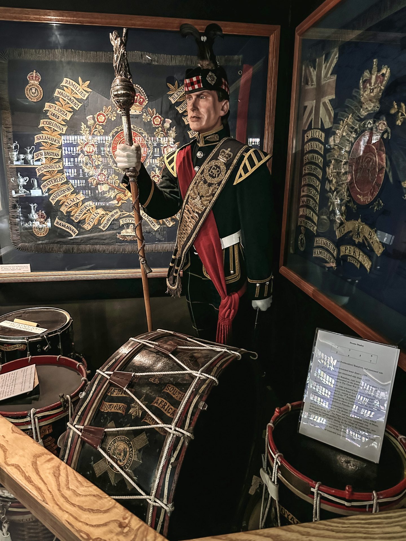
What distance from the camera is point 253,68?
6.78 ft

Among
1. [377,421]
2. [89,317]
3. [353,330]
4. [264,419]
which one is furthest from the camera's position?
[89,317]

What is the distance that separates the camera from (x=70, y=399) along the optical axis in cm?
156

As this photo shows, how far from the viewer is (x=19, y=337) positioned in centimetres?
190

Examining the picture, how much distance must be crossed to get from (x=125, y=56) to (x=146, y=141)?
64 centimetres

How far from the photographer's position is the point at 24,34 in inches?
77.1

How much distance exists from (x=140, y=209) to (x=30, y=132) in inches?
28.8

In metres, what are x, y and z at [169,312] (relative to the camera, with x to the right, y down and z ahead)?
(-0.22, 0.28, 2.47)

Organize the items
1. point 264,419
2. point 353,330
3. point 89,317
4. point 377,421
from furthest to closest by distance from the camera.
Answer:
point 89,317, point 264,419, point 353,330, point 377,421

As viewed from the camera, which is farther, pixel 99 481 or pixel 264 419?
pixel 264 419

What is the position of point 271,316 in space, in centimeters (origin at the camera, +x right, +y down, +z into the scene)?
(45, 30, 248)

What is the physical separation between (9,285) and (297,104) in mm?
2005

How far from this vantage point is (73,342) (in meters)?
2.31

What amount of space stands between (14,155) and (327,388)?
200cm

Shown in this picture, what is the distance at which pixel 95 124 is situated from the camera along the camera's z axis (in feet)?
6.93

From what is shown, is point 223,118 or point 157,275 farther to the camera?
point 157,275

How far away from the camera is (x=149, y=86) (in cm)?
207

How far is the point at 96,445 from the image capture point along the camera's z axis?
4.08 ft

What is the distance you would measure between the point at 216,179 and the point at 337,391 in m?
1.02

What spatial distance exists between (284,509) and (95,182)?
1841mm

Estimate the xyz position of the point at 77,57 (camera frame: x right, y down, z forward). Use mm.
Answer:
(-669, -1133, 2000)

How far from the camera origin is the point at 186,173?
1.85 meters

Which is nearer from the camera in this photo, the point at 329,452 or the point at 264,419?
the point at 329,452
